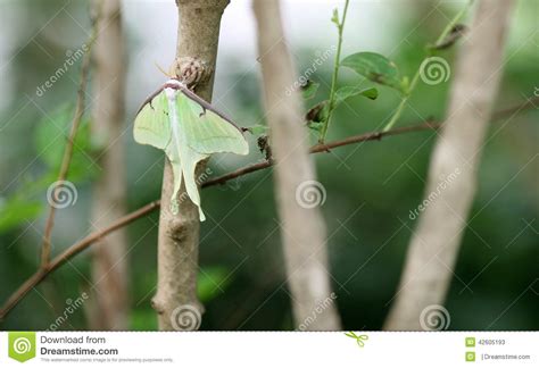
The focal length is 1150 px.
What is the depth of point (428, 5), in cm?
127.6
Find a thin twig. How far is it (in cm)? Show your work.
Pixel: (66, 153)
Endpoints: (41, 265), (96, 28)
Size in pixels = sqrt((96 - 41)**2 + (265 - 28)**2) = 243 px
True size ~ 20.3 cm
Depth = focal length * true size / size in pixels = 1150 * 20.3 / 243 = 96.1 cm
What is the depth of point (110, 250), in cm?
112.9
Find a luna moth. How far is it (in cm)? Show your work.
Pixel: (185, 134)
Endpoints: (158, 90), (205, 218)
Size in pixels = sqrt((205 - 158)**2 + (218 - 90)**2) = 136 px
True size ~ 10.8 cm
Depth = focal length * true size / size in pixels = 1150 * 10.8 / 136 = 91.3 cm
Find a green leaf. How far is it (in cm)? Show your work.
Pixel: (375, 68)
Endpoints: (347, 57), (401, 81)
Size in pixels = sqrt((401 - 347)**2 + (81 - 57)**2) = 59 px
True size ~ 4.8 cm
Depth = focal length * true size / size in pixels = 1150 * 4.8 / 59 = 93.6 cm
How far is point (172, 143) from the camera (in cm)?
90.3
